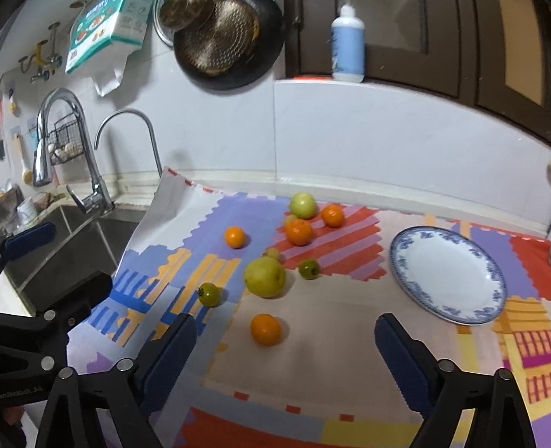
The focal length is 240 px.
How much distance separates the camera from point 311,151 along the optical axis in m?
0.436

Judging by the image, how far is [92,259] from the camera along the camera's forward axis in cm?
40.7

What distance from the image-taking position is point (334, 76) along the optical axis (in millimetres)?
367

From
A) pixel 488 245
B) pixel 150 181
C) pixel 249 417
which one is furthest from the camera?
pixel 150 181

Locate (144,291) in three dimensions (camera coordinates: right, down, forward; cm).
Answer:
(-18.7, 9.1, 29.4)

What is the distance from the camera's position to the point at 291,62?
15.99 inches

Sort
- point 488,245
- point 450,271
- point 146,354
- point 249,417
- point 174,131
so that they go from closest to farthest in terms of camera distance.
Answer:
point 146,354, point 249,417, point 450,271, point 488,245, point 174,131

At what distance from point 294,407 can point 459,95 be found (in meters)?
0.581

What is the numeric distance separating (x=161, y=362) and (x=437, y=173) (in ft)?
1.604

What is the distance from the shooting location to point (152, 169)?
1.850 feet

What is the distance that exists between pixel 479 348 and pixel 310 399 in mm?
217

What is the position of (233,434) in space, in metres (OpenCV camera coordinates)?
(-0.039, 0.179, 0.144)

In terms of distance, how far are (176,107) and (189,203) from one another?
22.0 centimetres

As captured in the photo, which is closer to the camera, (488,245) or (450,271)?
(450,271)

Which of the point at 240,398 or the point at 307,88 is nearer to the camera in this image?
the point at 240,398

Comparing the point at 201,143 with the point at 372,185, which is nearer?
the point at 372,185

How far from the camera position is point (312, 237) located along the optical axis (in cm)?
38.3

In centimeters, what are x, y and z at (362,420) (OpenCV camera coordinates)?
(7.6, 17.2, 14.7)

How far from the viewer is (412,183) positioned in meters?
0.405

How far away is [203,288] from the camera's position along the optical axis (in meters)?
0.267

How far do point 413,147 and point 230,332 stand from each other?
0.418 meters

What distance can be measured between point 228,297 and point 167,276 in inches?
4.23

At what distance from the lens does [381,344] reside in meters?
0.092
